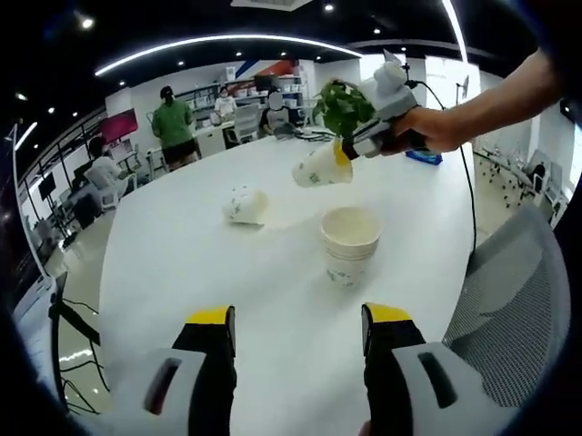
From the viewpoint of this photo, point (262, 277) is 30cm away.
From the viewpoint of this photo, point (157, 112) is 150cm away.
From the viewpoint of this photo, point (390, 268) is 29cm away.
